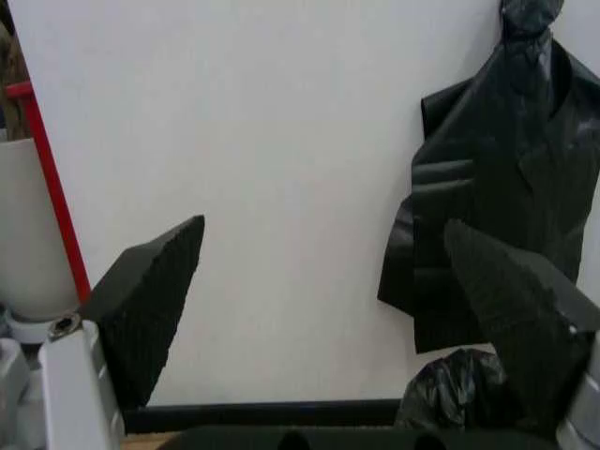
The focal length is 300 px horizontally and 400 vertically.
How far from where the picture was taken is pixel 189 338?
53.5 cm

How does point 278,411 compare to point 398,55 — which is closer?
point 398,55

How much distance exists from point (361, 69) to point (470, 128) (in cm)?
16.1

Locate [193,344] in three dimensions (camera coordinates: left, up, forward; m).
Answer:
(0.186, -0.157, 0.537)

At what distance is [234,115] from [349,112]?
0.561ft

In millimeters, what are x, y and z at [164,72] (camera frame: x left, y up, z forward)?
(202, 175, 454)

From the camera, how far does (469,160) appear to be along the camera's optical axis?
0.419m

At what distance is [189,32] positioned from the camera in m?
0.439

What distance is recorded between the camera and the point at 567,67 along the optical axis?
398 millimetres

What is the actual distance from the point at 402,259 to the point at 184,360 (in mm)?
402

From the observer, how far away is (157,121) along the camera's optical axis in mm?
470

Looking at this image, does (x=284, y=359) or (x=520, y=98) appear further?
(x=284, y=359)

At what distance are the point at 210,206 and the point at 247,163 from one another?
0.083m

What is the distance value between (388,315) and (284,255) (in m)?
0.186

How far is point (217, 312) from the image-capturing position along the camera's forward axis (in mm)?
521

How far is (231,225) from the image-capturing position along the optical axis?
490 mm

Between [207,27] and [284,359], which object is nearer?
[207,27]

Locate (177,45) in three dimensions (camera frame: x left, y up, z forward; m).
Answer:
(0.179, 0.202, 0.445)

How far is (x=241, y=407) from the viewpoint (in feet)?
1.770

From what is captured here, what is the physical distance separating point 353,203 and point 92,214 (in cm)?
44.0

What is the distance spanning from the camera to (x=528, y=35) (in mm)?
389
